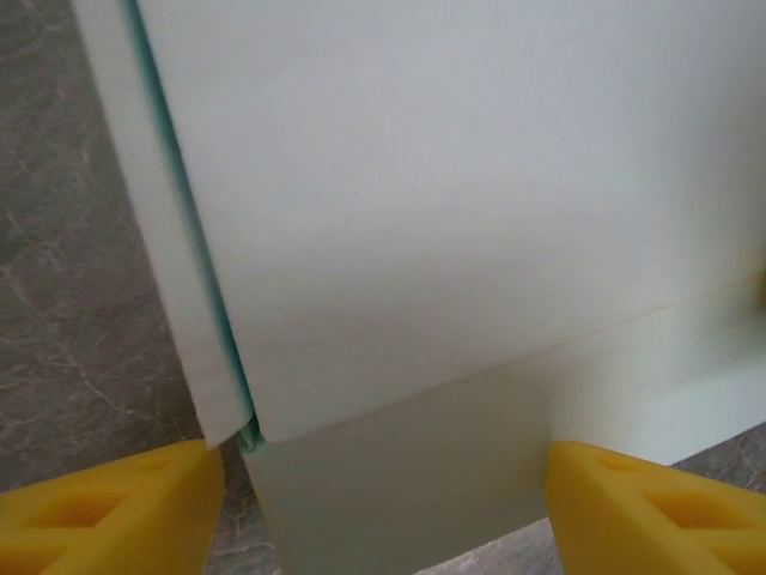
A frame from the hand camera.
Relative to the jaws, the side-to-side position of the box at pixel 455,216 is 12 millimetres right.
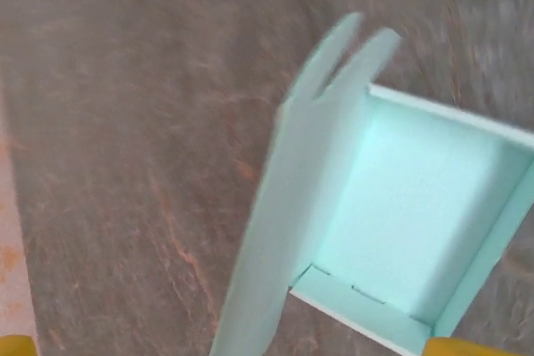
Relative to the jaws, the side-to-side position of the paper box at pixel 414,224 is 131 millimetres right.
